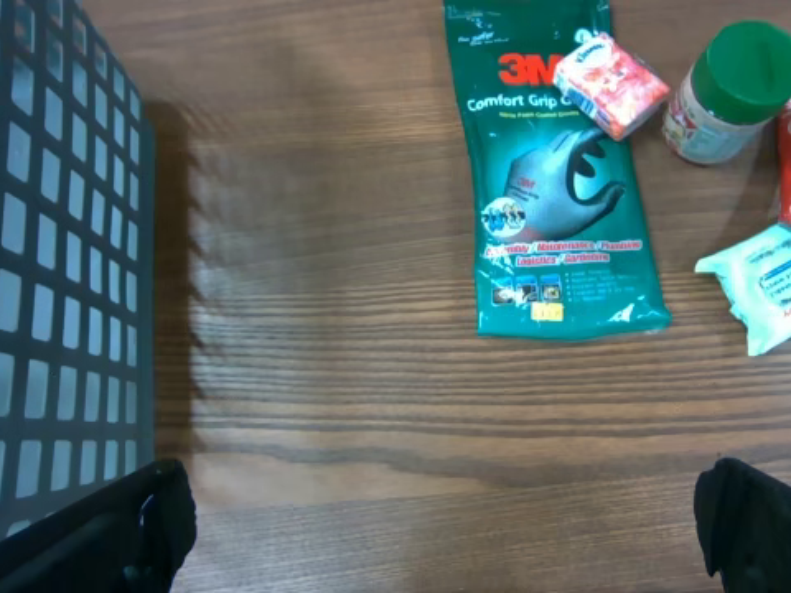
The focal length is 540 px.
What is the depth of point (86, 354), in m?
0.286
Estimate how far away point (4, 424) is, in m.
0.220
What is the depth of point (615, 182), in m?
0.402
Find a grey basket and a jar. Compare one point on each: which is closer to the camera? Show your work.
Grey basket: pixel (40, 139), depth ≈ 26.4 cm
Jar: pixel (745, 74), depth ≈ 34.6 cm
Depths: 26.4 < 34.6
Answer: grey basket
